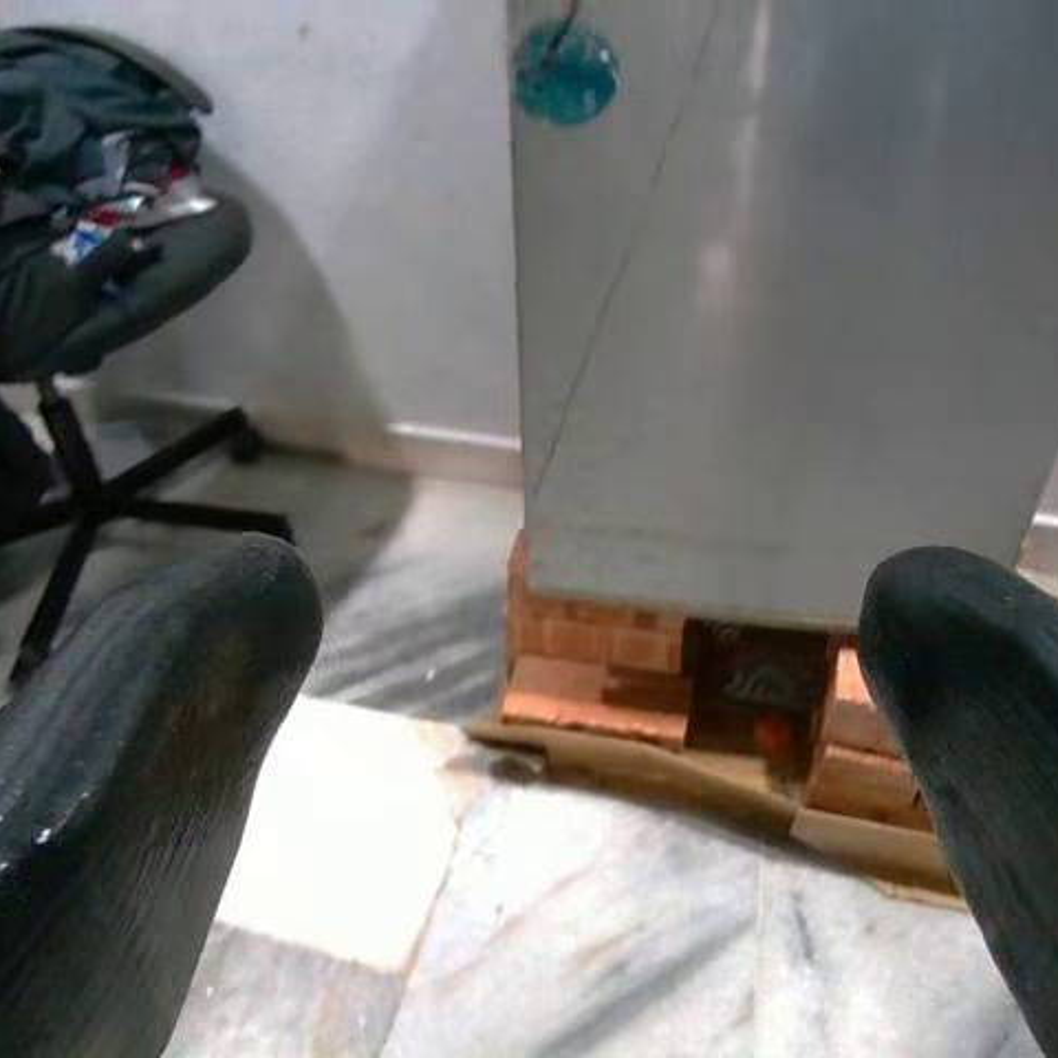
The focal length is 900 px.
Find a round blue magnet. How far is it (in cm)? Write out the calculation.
Location: (569, 67)
Edges: (518, 106), (606, 40)
Apparent size = sqrt((606 - 518)^2 + (106 - 40)^2) = 110 px
Physical size: about 7.6 cm
Distance from the camera = focal length * physical size / apparent size = 900 * 7.6 / 110 = 62.2 cm
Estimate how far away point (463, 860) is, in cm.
93.5
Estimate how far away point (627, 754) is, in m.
0.960
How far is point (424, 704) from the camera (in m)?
1.104
